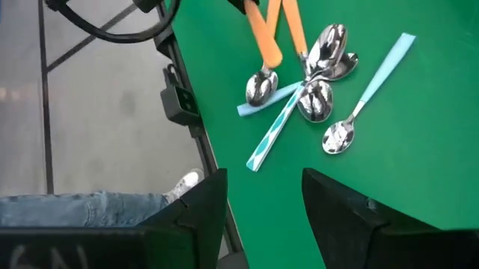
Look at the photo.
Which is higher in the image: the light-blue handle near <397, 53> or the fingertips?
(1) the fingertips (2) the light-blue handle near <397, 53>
2

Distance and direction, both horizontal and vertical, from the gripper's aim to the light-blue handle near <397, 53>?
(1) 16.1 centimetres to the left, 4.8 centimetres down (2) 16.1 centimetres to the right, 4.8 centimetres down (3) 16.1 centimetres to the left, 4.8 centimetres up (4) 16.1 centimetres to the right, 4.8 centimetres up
4

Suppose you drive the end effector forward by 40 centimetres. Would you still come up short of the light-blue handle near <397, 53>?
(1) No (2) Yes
1

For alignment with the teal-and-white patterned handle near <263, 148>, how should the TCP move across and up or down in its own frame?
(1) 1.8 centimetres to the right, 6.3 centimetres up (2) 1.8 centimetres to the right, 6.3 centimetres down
2

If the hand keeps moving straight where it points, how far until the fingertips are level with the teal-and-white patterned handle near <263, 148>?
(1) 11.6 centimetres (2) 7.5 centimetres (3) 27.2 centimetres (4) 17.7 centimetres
4

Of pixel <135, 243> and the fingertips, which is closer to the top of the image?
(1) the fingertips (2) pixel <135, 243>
1

